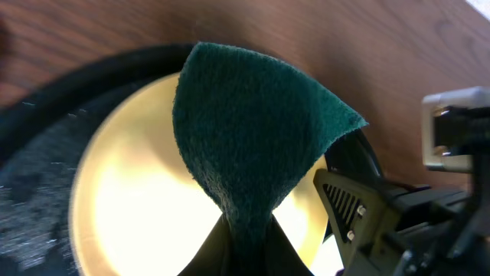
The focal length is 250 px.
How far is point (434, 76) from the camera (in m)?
0.36
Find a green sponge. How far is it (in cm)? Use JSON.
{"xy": [261, 119], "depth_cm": 7.5}
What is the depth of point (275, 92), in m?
0.07
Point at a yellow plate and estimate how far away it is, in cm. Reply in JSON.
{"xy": [145, 214], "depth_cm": 17.1}
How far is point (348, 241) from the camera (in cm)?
15.1
